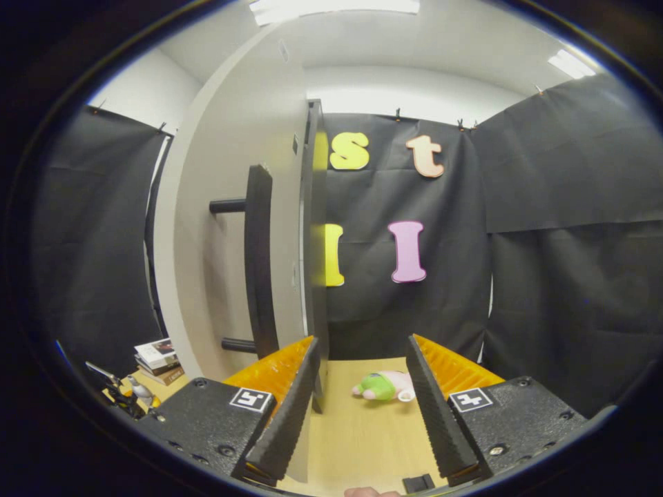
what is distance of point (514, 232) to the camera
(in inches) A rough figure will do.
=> 29 inches
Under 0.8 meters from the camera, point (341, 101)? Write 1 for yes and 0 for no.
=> 0
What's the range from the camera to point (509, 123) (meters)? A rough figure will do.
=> 0.62 meters
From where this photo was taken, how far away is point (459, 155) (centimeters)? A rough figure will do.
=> 95 centimeters
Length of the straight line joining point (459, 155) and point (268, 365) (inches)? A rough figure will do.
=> 50 inches
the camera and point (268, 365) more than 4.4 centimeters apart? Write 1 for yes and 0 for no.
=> 1
